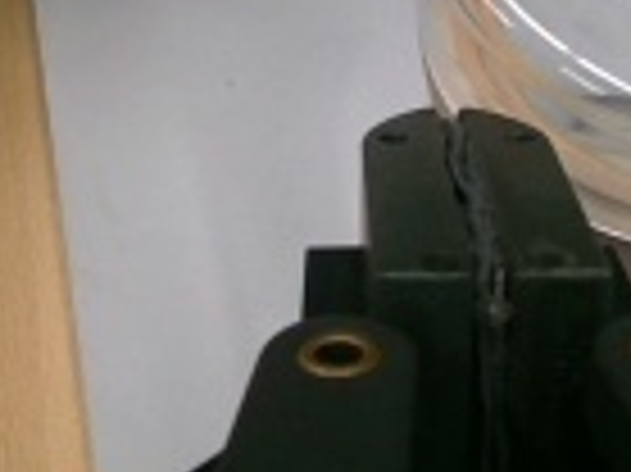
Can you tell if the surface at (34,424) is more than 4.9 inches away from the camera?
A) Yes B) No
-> A
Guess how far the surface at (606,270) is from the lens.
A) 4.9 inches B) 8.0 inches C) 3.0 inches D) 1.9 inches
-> C
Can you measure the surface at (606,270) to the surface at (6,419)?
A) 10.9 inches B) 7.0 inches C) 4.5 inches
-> B
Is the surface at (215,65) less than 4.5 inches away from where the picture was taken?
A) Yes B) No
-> B
